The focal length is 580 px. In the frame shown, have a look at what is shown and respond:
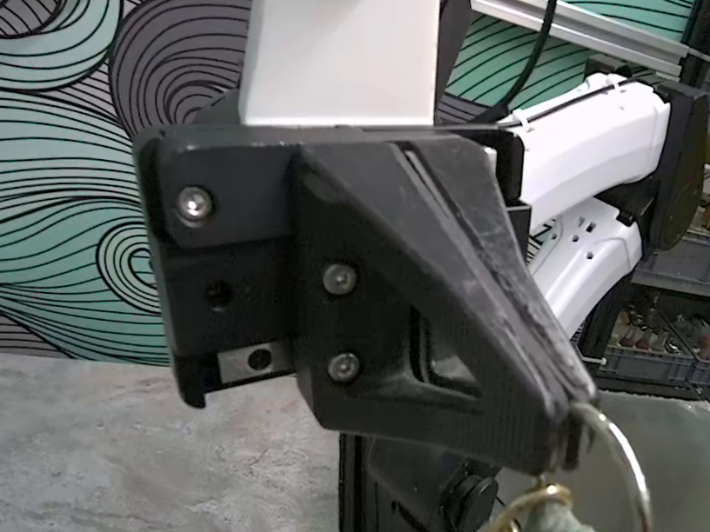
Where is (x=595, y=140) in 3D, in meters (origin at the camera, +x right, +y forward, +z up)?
(0.154, 0.360, 0.077)

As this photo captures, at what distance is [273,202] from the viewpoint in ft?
0.47

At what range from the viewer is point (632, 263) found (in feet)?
1.38

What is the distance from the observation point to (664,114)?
39.3 cm

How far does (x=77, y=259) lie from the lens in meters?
0.72

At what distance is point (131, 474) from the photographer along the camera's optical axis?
1.832 feet

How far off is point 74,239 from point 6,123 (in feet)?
0.36

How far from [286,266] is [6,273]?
66.4 cm

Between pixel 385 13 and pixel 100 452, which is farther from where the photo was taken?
pixel 100 452

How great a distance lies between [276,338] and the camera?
0.521 ft

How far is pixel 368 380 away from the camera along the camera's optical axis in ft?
0.49

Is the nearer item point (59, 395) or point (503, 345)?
point (503, 345)

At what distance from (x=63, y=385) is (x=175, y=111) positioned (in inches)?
10.64

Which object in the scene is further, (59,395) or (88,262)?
(88,262)

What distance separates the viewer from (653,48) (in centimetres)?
58.4

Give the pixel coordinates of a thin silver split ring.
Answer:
[642,504]

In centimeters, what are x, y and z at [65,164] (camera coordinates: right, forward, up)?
(-26.2, 68.8, 8.6)

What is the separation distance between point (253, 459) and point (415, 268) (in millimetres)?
509
